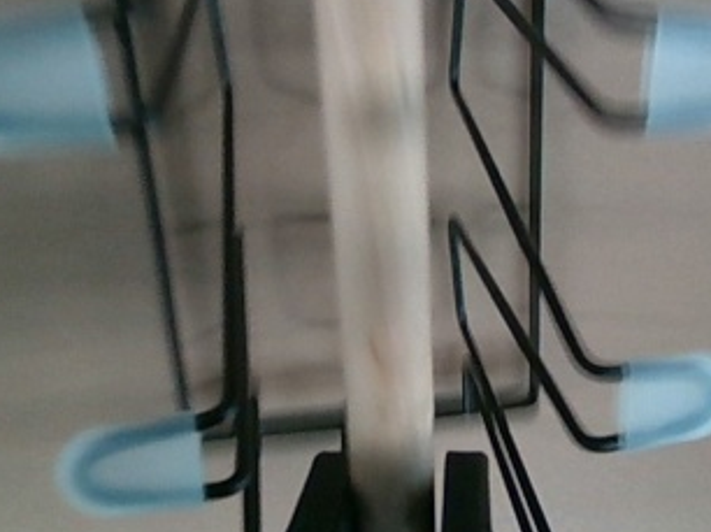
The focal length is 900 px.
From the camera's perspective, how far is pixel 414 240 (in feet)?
0.43

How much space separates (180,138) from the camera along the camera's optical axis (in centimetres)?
30.5

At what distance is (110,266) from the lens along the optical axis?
329mm

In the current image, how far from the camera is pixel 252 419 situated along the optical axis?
0.36 m

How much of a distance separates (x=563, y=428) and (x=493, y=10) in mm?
181

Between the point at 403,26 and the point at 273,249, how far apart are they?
8.54 inches

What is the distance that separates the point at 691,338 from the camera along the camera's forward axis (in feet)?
1.18

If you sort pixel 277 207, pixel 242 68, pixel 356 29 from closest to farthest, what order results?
pixel 356 29 → pixel 242 68 → pixel 277 207

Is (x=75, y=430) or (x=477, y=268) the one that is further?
(x=75, y=430)

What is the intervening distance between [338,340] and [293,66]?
0.11 m

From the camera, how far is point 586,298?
346mm

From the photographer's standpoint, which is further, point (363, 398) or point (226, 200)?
point (226, 200)

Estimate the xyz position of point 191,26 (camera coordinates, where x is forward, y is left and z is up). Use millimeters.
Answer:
(286, 51, 76)

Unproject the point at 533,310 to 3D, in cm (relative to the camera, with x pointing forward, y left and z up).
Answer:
(34.7, -6.9, -1.7)

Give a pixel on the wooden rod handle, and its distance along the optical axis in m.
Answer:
(365, 180), 0.125 m

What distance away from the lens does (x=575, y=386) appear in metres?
0.37

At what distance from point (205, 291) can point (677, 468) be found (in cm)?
21.9

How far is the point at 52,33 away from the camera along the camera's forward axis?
131 millimetres
